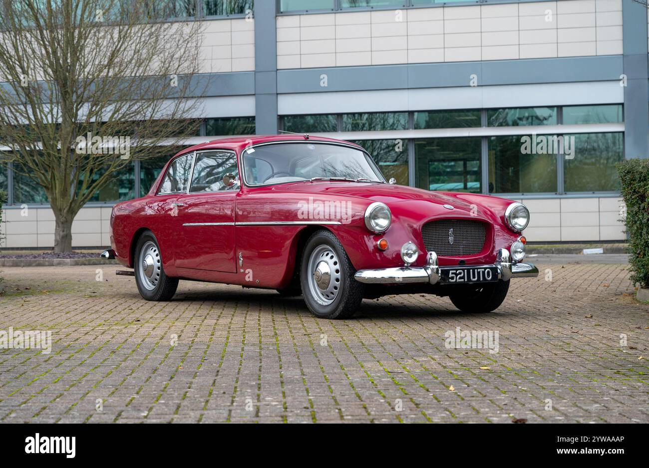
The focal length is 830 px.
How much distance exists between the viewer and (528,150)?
20312 mm

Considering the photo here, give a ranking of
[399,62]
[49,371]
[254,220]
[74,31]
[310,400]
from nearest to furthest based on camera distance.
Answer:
[310,400]
[49,371]
[254,220]
[74,31]
[399,62]

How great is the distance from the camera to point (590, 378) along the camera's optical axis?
4867 mm

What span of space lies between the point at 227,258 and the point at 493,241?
2.63m

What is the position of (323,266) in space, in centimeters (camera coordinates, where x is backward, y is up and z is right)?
(-739, -29, -1)

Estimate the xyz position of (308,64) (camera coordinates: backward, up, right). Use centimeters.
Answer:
(-2120, 434, -42)

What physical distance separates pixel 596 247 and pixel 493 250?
476 inches

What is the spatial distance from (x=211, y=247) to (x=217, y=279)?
1.11 ft

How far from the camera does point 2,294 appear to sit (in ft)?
33.3

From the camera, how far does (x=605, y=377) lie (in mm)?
4883

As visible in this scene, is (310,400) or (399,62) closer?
(310,400)

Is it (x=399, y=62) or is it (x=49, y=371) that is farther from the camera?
(x=399, y=62)

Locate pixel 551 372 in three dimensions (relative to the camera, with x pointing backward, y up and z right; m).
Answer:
(-5.05, -0.85, 1.39)

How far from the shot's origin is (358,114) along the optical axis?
2097 cm

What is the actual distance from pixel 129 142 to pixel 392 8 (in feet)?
24.5

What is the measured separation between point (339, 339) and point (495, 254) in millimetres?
2017

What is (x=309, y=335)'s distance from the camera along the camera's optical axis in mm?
6574

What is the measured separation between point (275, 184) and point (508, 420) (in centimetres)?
486

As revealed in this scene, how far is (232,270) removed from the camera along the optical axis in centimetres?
828

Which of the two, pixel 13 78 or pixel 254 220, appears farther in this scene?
pixel 13 78

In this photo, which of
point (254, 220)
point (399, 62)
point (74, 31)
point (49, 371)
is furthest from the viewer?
point (399, 62)

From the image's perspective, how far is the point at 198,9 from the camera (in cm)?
2153
